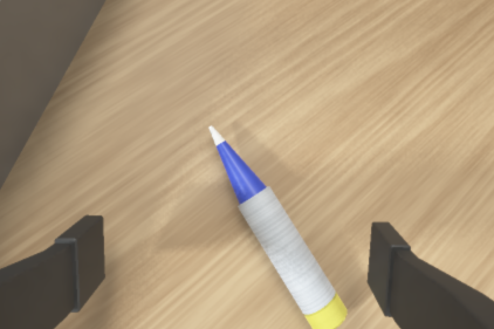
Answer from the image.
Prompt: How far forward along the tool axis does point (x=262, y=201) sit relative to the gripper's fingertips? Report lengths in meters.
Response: Approx. 0.022m.

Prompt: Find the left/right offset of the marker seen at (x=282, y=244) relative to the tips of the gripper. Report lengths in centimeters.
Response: 1.8cm to the right.

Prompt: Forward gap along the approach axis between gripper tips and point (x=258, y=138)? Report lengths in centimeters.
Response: Approx. 5.0cm.

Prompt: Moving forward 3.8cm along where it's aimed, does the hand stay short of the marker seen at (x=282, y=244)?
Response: No.

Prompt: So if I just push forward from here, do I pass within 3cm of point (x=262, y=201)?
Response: Yes.

